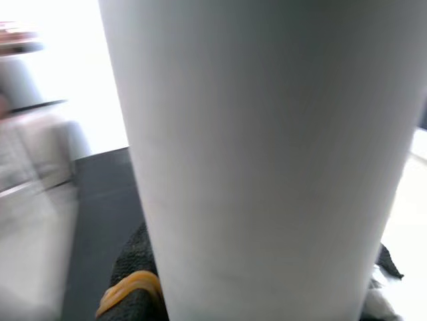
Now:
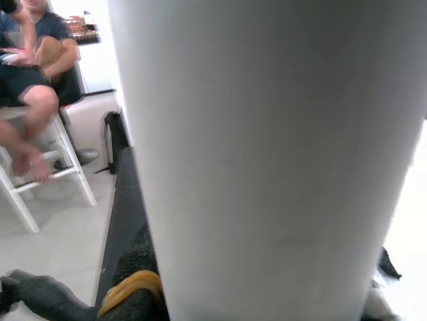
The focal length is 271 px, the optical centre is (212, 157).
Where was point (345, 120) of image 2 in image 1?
out of view
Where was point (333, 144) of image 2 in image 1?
out of view
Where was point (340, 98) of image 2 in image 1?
out of view
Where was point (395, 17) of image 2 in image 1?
out of view
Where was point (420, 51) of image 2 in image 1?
out of view
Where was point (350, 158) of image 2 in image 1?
out of view
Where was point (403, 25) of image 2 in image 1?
out of view
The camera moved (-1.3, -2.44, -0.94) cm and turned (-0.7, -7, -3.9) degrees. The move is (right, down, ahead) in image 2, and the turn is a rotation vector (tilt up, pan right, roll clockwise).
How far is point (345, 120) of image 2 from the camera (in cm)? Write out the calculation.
In image 1: out of view, so can't triangulate
Estimated depth ≈ 4.3 cm
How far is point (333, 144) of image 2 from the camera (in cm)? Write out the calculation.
In image 1: out of view, so can't triangulate
Estimated depth ≈ 4.5 cm
